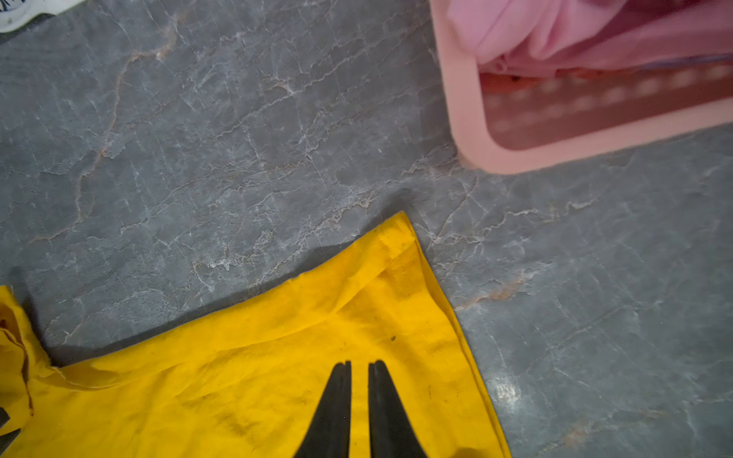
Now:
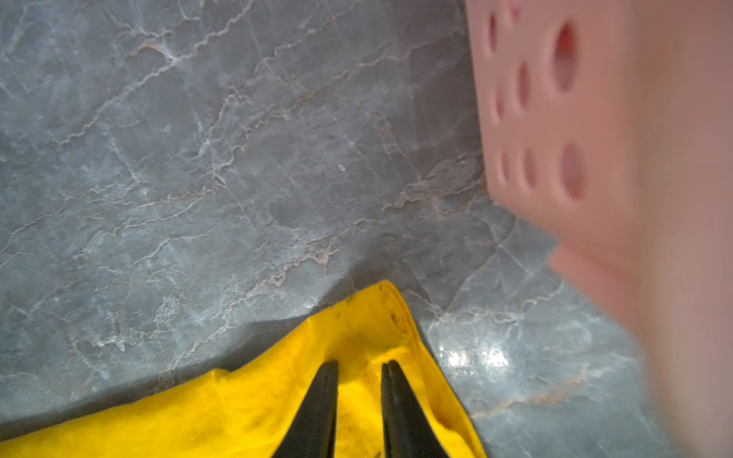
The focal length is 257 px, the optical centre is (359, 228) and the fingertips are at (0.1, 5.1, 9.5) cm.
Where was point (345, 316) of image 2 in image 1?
[377, 238]
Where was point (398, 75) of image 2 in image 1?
[412, 102]
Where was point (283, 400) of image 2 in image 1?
[335, 294]
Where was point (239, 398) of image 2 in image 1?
[310, 287]
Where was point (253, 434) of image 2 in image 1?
[317, 311]
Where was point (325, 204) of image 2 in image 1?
[368, 171]
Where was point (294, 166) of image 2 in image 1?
[353, 150]
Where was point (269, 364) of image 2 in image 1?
[330, 267]
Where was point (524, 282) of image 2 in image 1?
[483, 217]
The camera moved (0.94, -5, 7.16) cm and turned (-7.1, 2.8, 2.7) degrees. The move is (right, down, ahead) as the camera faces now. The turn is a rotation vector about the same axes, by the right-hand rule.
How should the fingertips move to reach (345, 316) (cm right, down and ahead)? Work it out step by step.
Match in image 1: (377, 238)
Lens distortion: small
With the camera's turn undone = (377, 238) rotated by (7.1, -2.8, -2.7) degrees = (364, 206)
Parallax in y = 206 - 316 = -110 px
Pixels from centre = 206 - 228 = -22 px
Depth = (focal length × move down - pixels from centre × move ahead) / parallax = (257 × (-5) - (-22) × 7.16) / (-110) = (-1285 - (-157.52)) / (-110) = -1127.48 / (-110) = 10.2 cm
Right of the camera ≈ -0.5 cm
Down from the camera ≈ 3.3 cm
Offset = (right, down, depth) - fingertips = (-0.5, 3.3, 10.2) - (0.1, 5.1, 9.5) = (-0.6, -1.8, 0.7) cm
Between the fingers? maybe
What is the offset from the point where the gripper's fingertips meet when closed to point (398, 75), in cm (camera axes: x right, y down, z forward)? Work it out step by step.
Match in image 1: (412, 102)
Lens distortion: small, but non-square pixels can throw off triangulation
Estimated depth ≈ 8.8 cm
Right of the camera ≈ 1.3 cm
Down from the camera ≈ -4.9 cm
Offset = (right, down, depth) - fingertips = (1.3, -4.9, 8.8) - (0.1, 5.1, 9.5) = (1.2, -10.0, -0.7) cm
Between the fingers? no
